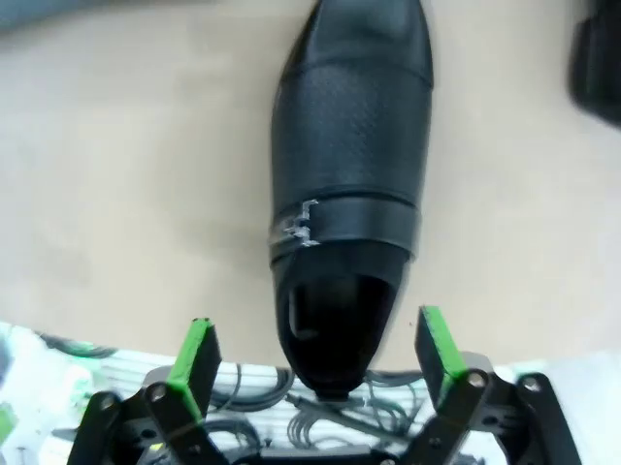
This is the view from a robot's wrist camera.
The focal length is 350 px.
* **extra camera distance the surface at [405, 333] compared to the surface at [421, 22]:** 146 mm
* **camera range to the surface at [548, 289]:** 308 mm
* **the surface at [312, 416] compared to the surface at [15, 311], nearer:** The surface at [15, 311]
* **the surface at [408, 385] depth estimate:** 571 mm
* **the surface at [361, 272] z-depth:** 166 mm
